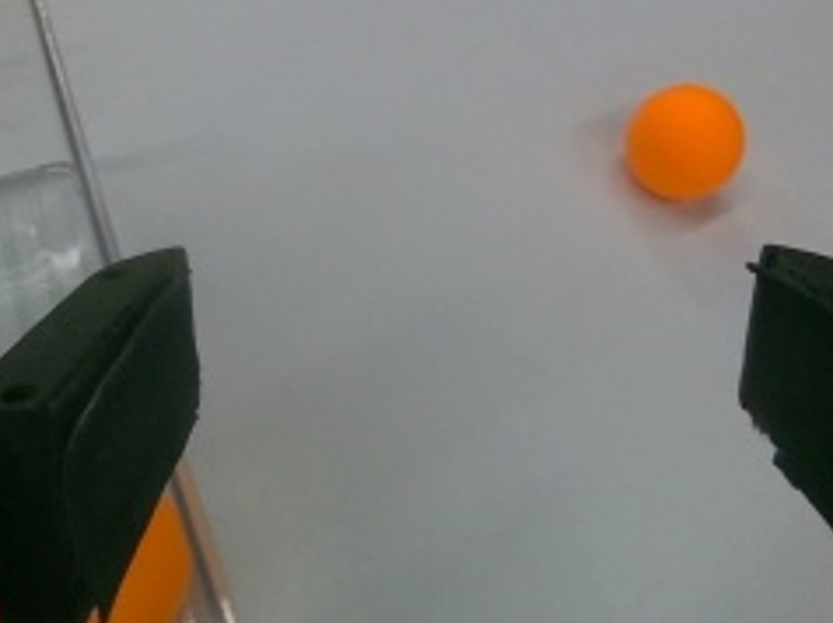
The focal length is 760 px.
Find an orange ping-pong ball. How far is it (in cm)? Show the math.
Position in the image: (687, 131)
Opposite edges: (628, 141), (743, 141)
Size in pixels = 743 - 628 = 115 px
Actual size ~ 3.7 cm
Depth = focal length * actual size / size in pixels = 760 * 3.7 / 115 = 24.5 cm
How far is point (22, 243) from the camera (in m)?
0.236
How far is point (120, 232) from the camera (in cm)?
24.3
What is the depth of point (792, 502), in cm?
20.9
